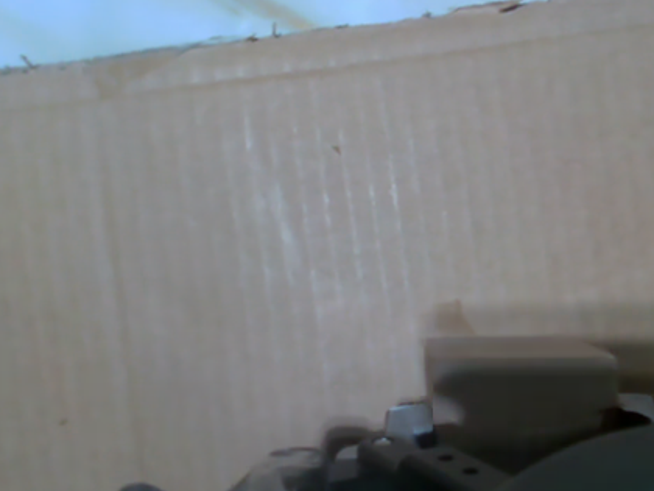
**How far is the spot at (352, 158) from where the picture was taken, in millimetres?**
Around 243 mm.

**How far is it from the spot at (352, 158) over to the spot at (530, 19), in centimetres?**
roughly 7.8 cm

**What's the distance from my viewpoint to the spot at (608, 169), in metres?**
Looks like 0.235 m.

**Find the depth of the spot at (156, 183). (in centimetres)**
24.9 cm from the camera.

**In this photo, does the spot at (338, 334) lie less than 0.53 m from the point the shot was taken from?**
yes

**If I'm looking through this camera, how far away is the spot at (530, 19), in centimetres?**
Approximately 24.0 cm.

